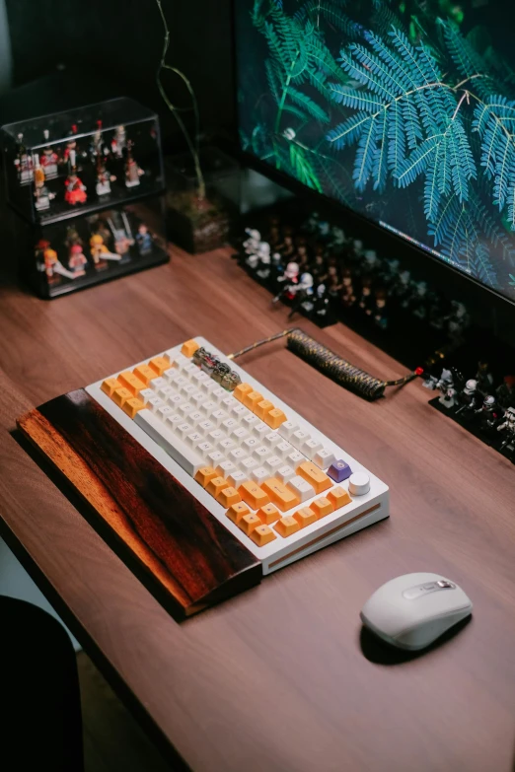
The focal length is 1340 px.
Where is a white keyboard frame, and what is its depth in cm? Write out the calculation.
Location: (280, 546)
Opposite edges: (94, 384), (354, 531)
Size in pixels = √((354 − 94)² + (531 − 384)²) = 299 px
Actual size ≈ 29.3 cm
Distance = focal length × actual size ÷ size in pixels = 1340 × 29.3 ÷ 299 = 131.3 cm
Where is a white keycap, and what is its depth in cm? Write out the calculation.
Location: (169, 442)
Opposite edges: (137, 412), (198, 468)
Size in pixels = √((198 − 137)² + (468 − 412)²) = 83 px
Actual size ≈ 8.6 cm
Distance = focal length × actual size ÷ size in pixels = 1340 × 8.6 ÷ 83 = 138.8 cm
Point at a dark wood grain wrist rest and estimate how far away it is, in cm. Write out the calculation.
Location: (141, 506)
Opposite edges: (42, 405), (228, 595)
Size in pixels = √((228 − 42)² + (595 − 405)²) = 266 px
Actual size ≈ 26.1 cm
Distance = focal length × actual size ÷ size in pixels = 1340 × 26.1 ÷ 266 = 131.5 cm
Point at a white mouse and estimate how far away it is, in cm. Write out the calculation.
Location: (415, 609)
Opposite edges: (361, 620), (469, 598)
Size in pixels = √((469 − 361)² + (620 − 598)²) = 110 px
Actual size ≈ 9.8 cm
Distance = focal length × actual size ÷ size in pixels = 1340 × 9.8 ÷ 110 = 119.4 cm
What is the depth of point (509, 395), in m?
1.436
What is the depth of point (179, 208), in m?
1.784
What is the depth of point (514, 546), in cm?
131.0
